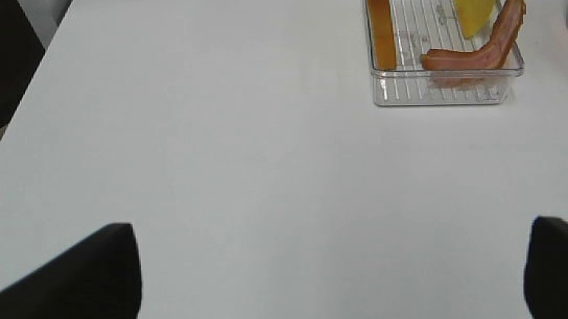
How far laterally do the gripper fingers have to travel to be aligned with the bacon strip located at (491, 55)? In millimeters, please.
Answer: 157mm to the right.
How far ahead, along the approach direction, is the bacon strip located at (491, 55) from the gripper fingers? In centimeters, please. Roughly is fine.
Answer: 38cm.
